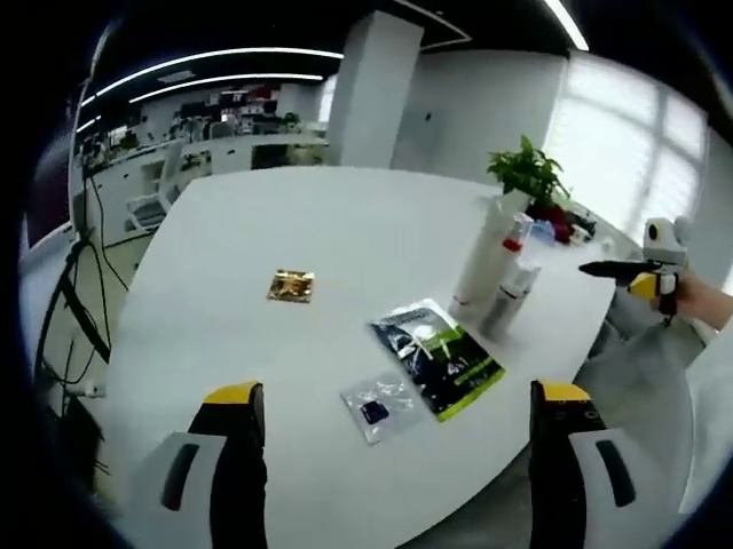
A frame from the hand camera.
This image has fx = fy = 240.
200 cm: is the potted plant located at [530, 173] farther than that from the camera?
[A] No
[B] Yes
[A]
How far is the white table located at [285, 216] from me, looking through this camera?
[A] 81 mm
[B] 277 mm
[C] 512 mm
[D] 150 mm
[C]
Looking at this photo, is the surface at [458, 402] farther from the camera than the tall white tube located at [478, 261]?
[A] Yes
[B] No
[B]
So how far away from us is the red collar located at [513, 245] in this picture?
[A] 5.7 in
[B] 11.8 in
[B]
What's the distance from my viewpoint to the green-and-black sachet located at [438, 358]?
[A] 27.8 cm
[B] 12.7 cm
[A]
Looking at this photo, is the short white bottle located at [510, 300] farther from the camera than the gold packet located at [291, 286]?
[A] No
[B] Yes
[A]
